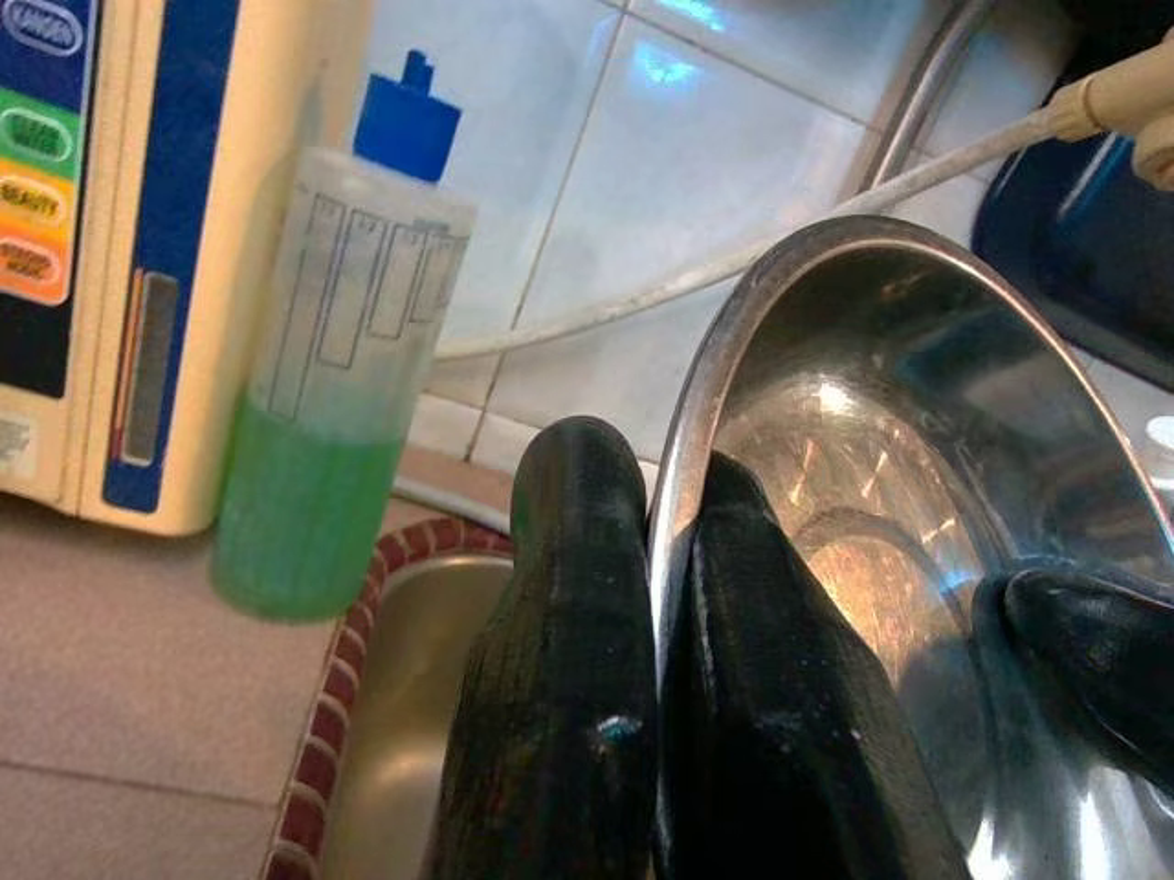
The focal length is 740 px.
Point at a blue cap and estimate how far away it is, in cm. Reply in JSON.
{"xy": [406, 129], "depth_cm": 23.3}
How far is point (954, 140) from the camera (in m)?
0.428
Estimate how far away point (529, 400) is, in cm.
45.1
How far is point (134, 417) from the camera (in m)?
0.245
